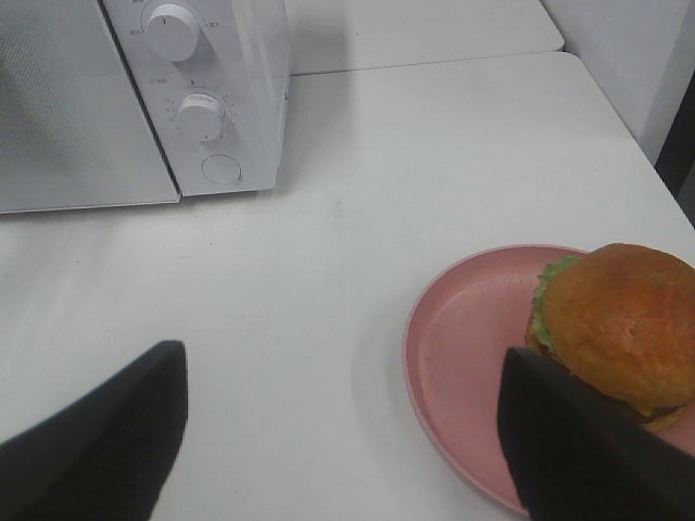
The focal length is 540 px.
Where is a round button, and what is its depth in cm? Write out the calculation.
Pixel: (220, 168)
Edges: (202, 169), (240, 169)
Size in pixels = 240 - 202 = 38 px
Physical size: about 3.4 cm
Depth = focal length * physical size / size in pixels = 540 * 3.4 / 38 = 48.3 cm
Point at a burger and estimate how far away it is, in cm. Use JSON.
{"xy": [614, 306], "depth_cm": 29.1}
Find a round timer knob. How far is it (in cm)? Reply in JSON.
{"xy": [172, 29], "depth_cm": 38.8}
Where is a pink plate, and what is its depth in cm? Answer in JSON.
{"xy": [471, 314], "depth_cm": 41.3}
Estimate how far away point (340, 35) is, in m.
0.749
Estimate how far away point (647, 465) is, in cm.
7.5
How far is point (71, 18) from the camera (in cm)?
39.6
